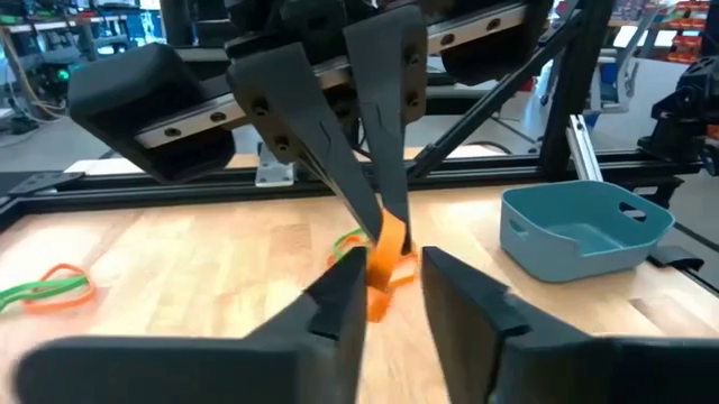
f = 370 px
Question: Please determine how far apart the surface at (688, 108) and the surface at (602, 127) are. In m, please. A rough figure will do.
Answer: about 3.02 metres

Question: what depth is the surface at (602, 127) at
In m, please. A rough figure will do.
Answer: about 3.10 metres

Question: does the surface at (92, 148) exceed 4 metres in distance from the camera
Write 1 for yes and 0 for no.
Answer: 0

Question: closer one? the surface at (184, 238) / the surface at (643, 33)
Answer: the surface at (184, 238)

Question: Length of the straight line joining the surface at (92, 148) and the surface at (382, 86)? In m, please. A rough figure will do.
Answer: about 3.37 metres

Question: If I'm looking through this camera, how far away is the surface at (688, 108)? In m, please. A rough figure will do.
Answer: about 0.57 metres

Question: which is nearer, the surface at (243, 190) or the surface at (382, 86)
Answer: the surface at (382, 86)

Question: How far are the surface at (643, 33) and the surface at (243, 190) from each other? In m, please. A rough figure will do.
Answer: about 3.52 metres

